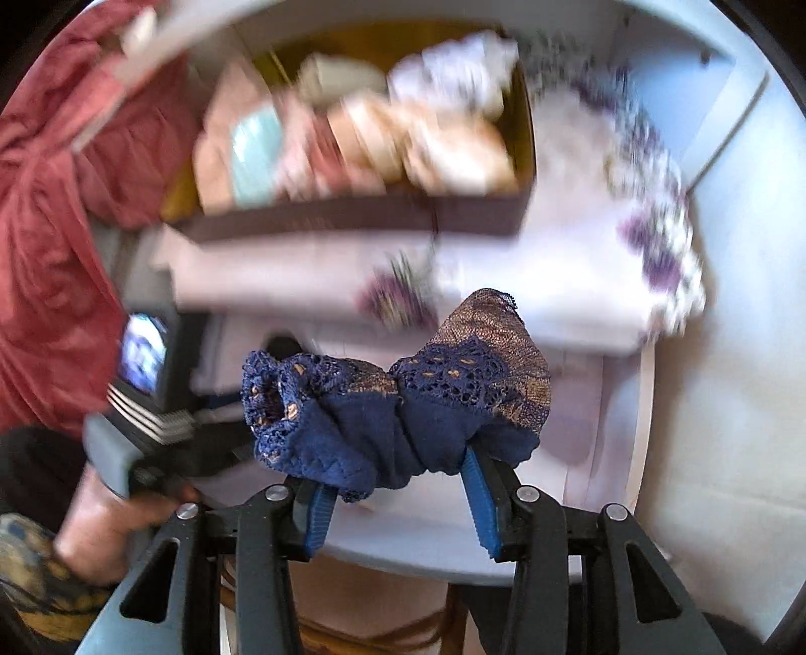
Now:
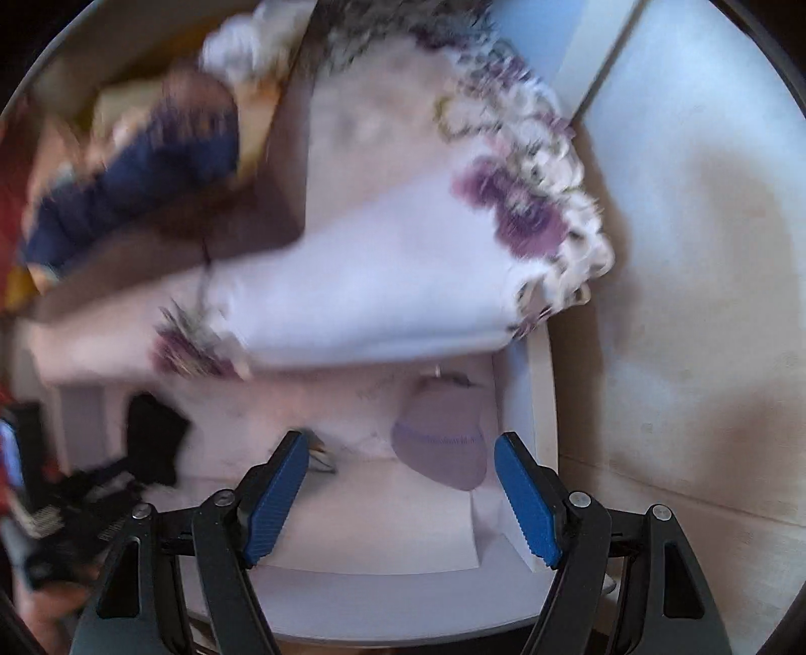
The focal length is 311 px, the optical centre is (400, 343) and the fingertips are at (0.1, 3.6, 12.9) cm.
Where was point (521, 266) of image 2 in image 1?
[654, 297]
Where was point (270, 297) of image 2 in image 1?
[487, 271]
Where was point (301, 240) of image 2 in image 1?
[515, 238]
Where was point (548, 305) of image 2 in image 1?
[664, 329]
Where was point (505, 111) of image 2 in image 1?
[647, 177]
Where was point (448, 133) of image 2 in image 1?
[613, 189]
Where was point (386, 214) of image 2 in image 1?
[576, 237]
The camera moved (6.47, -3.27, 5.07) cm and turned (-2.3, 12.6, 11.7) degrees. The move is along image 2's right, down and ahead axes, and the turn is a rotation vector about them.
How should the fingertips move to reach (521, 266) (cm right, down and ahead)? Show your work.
Same point in image 1: (654, 297)
Lens distortion: too large to triangulate
Depth by eye ≈ 12.8 cm
Right of the camera ≈ 5.4 cm
Down from the camera ≈ -3.4 cm
From the fingertips = (right, down, depth) − fingertips = (5.4, -3.4, 12.8) − (0.1, 3.6, 12.9) = (5.3, -7.0, -0.1) cm
Is that point where the fingertips would close? no
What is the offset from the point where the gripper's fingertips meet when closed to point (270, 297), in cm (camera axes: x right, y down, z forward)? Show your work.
Same point in image 1: (487, 271)
Lens distortion: too large to triangulate
Depth by eye ≈ 13.4 cm
Right of the camera ≈ -6.1 cm
Down from the camera ≈ -2.2 cm
From the fingertips = (right, down, depth) − fingertips = (-6.1, -2.2, 13.4) − (0.1, 3.6, 12.9) = (-6.2, -5.8, 0.5) cm
Is that point where the fingertips would close? no
